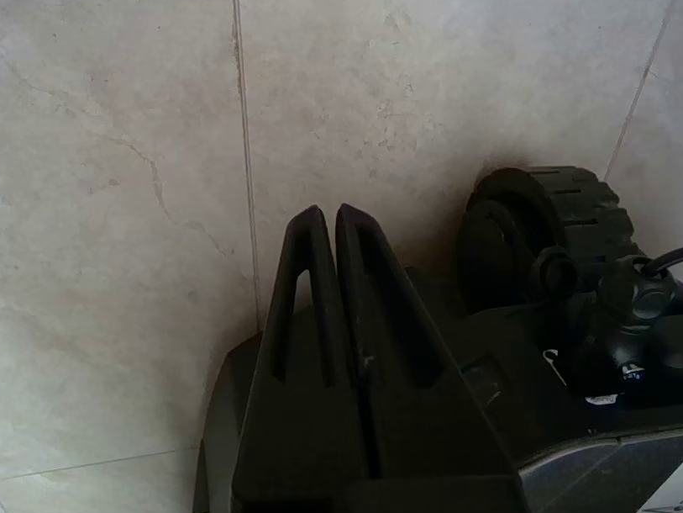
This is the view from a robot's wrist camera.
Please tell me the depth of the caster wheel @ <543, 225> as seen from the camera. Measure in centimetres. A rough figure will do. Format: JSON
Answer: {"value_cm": 36}
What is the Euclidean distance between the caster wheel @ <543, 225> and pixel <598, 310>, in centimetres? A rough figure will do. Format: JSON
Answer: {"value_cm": 9}
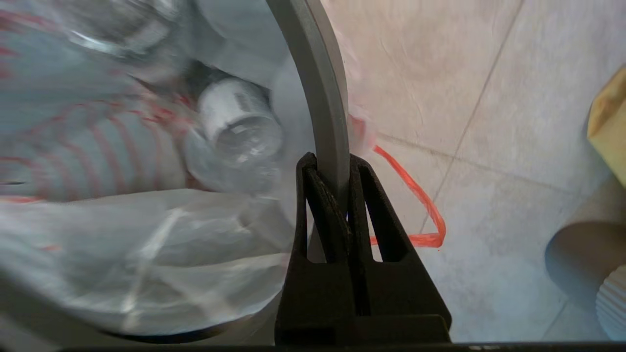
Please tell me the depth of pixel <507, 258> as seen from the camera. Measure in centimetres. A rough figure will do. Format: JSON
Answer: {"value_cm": 51}
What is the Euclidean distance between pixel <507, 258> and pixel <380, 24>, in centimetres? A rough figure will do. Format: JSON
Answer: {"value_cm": 42}
